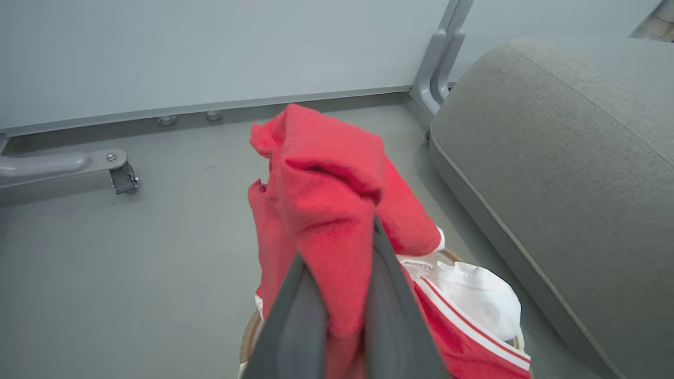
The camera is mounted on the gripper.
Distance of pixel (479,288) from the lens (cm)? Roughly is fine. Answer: It's about 29 centimeters away.
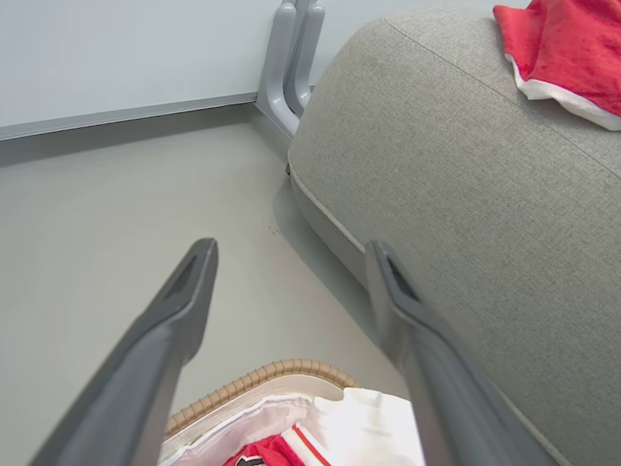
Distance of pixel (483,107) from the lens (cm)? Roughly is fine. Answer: It's about 36 centimeters away.
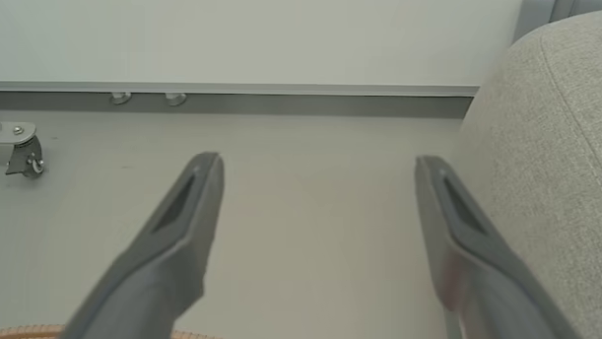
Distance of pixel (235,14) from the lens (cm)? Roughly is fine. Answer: It's about 70 centimeters away.
